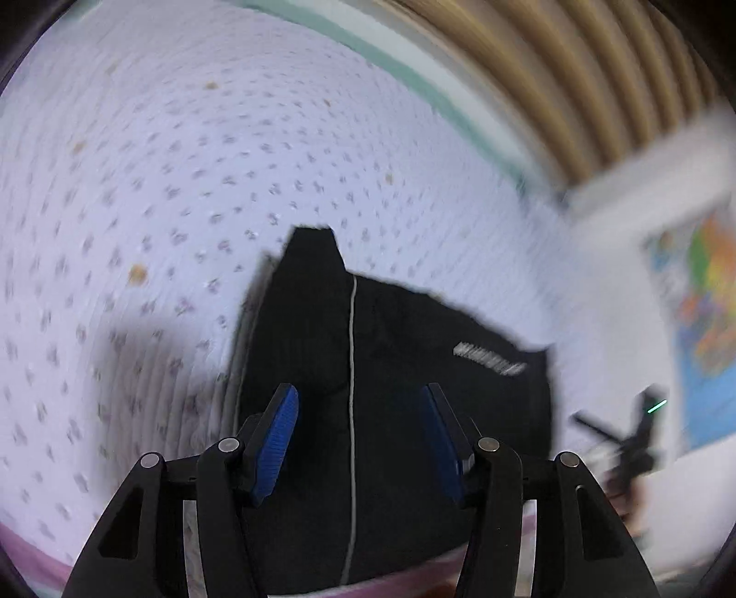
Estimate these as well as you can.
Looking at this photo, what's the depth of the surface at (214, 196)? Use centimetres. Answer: 28.5cm
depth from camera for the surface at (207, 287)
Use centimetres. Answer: 25.7cm
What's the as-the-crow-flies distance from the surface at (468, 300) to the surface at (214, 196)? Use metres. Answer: 0.462m
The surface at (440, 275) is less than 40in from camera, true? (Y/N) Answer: Y
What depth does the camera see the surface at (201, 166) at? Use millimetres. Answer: 280mm
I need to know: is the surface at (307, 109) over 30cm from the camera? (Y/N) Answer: Y
